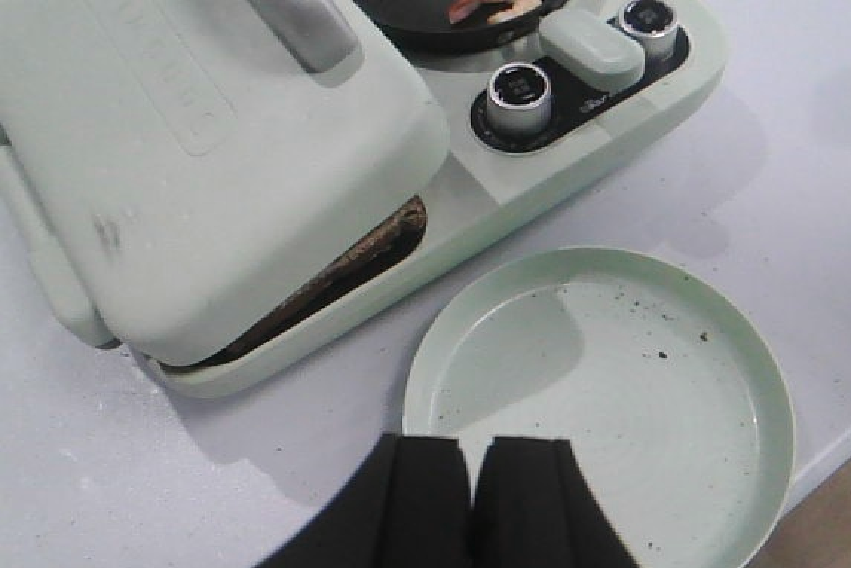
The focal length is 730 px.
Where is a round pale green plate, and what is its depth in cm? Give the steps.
Location: (602, 348)
Endpoints: (459, 296), (781, 504)
Size in the image = √((781 − 459)² + (504 − 296)²) = 383 px
True size ≈ 18.2 cm
Distance from the camera = focal length × true size ÷ size in the image = 730 × 18.2 ÷ 383 = 34.7 cm
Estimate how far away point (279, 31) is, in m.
0.30
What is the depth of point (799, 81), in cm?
46.3
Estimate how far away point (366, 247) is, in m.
0.33
